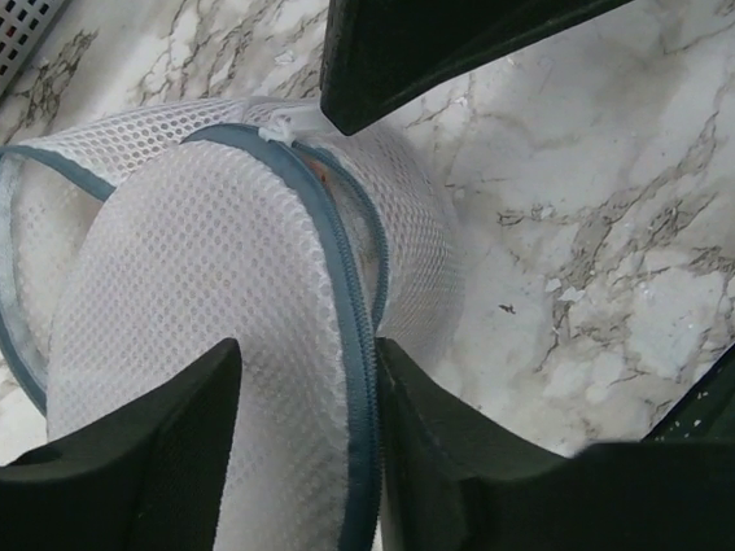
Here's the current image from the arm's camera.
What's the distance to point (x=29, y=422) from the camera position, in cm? 31.1
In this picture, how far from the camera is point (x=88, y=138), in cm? 19.6
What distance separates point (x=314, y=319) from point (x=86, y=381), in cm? 9.9
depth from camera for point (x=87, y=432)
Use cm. 8.2
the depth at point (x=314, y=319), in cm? 12.4
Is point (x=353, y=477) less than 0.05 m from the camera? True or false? false
